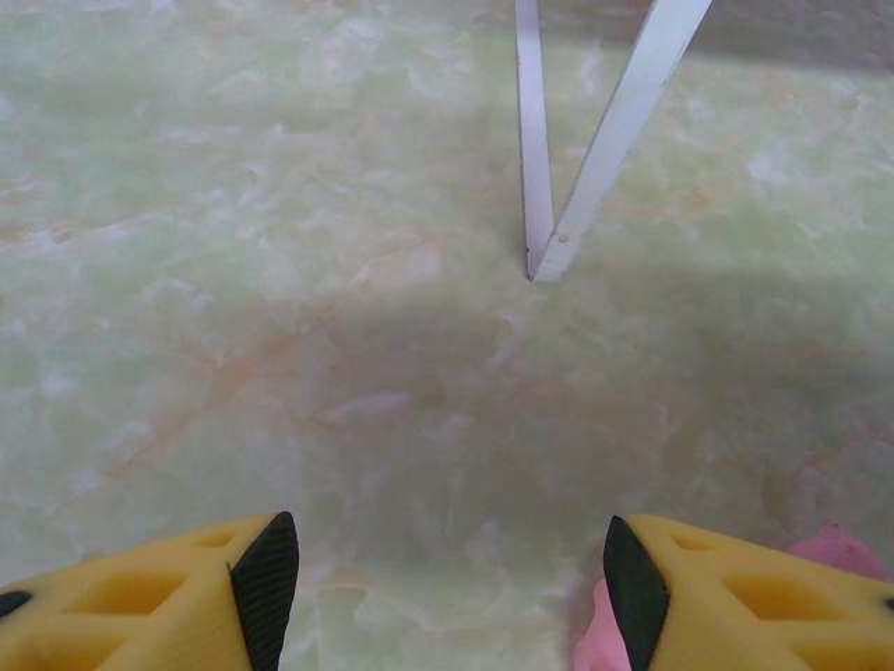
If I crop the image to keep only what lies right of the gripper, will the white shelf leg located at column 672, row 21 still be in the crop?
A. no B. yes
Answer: B. yes
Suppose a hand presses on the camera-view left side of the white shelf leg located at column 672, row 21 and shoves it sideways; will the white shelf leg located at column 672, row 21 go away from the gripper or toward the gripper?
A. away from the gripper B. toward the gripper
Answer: A. away from the gripper
